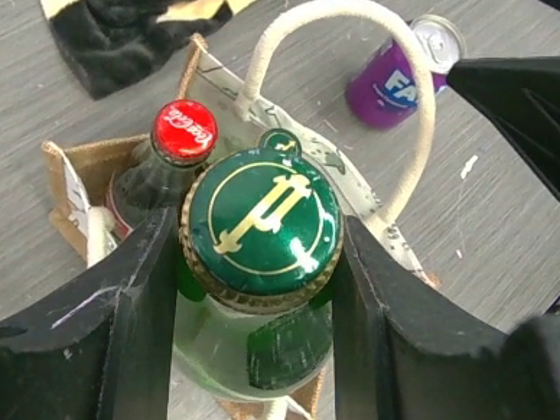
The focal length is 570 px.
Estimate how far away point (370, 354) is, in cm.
8.2
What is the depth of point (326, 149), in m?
0.360
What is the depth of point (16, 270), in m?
0.425
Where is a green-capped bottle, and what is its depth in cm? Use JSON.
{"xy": [261, 225], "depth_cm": 12.0}
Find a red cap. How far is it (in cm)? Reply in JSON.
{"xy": [184, 127], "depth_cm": 23.4}
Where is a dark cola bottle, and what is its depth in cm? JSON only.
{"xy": [171, 158], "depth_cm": 23.6}
